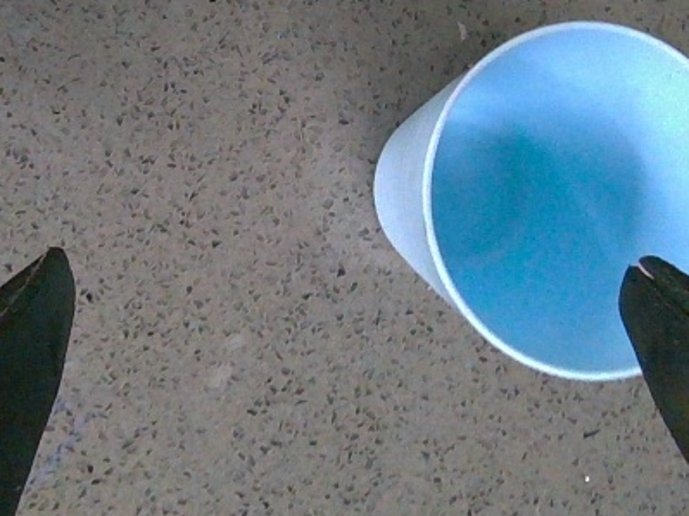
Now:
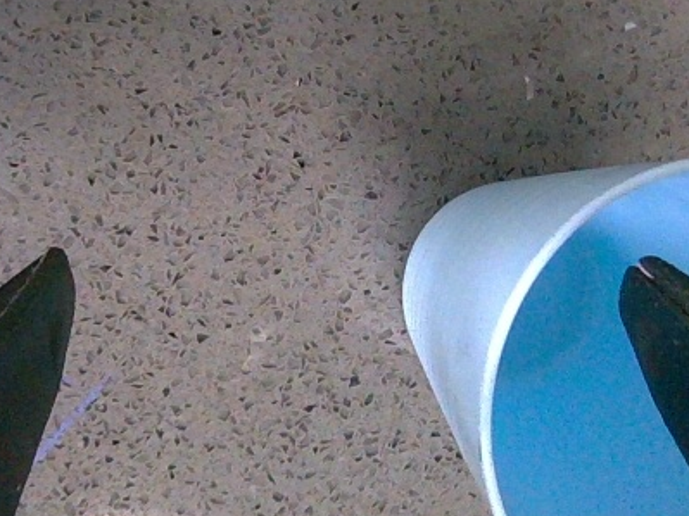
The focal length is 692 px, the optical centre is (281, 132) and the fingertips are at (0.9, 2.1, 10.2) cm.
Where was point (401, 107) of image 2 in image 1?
[362, 51]
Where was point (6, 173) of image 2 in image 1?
[50, 119]
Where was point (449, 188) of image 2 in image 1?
[405, 113]
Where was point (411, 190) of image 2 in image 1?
[375, 116]
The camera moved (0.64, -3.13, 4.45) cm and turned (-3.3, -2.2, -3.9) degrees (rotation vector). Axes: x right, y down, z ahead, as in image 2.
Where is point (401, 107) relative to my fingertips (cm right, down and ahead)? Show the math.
Match in image 1: (362, 51)
Lens distortion: small
Corrected for the turn = (362, 51) rotated by (3.3, 2.2, 3.9) degrees = (397, 16)
Parallax in y = 16 - 107 = -91 px
Pixels from centre = 16 - 132 = -116 px
Depth = (focal length * move down - pixels from centre * move ahead) / parallax = (692 * (-3.13) - (-116) * 4.45) / (-91) = (-2165.96 - (-516.2)) / (-91) = -1649.76 / (-91) = 18.1 cm
Right of the camera = (x - centre x) * depth / focal length = (401 - 281) * 18.1 / 692 = 3.1 cm
Down from the camera = (y - centre y) * depth / focal length = (107 - 132) * 18.1 / 692 = -0.7 cm
Offset = (right, down, depth) - fingertips = (3.1, -0.7, 18.1) - (0.9, 2.1, 10.2) = (2.2, -2.8, 7.9) cm
Is that point where the fingertips would close? no
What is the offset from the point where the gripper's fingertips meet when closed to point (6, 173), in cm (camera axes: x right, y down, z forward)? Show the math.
Match in image 1: (50, 119)
Lens distortion: small
Corrected for the turn = (50, 119) rotated by (3.3, 2.2, 3.9) degrees = (81, 65)
Parallax in y = 65 - 173 = -108 px
Pixels from centre = 65 - 132 = -67 px
Depth = (focal length * move down - pixels from centre * move ahead) / parallax = (692 * (-3.13) - (-67) * 4.45) / (-108) = (-2165.96 - (-298.15)) / (-108) = -1867.81 / (-108) = 17.3 cm
Right of the camera = (x - centre x) * depth / focal length = (6 - 281) * 17.3 / 692 = -6.9 cm
Down from the camera = (y - centre y) * depth / focal length = (173 - 132) * 17.3 / 692 = 1.0 cm
Offset = (right, down, depth) - fingertips = (-6.9, 1.0, 17.3) - (0.9, 2.1, 10.2) = (-7.8, -1.1, 7.1) cm
Is that point where the fingertips would close? no
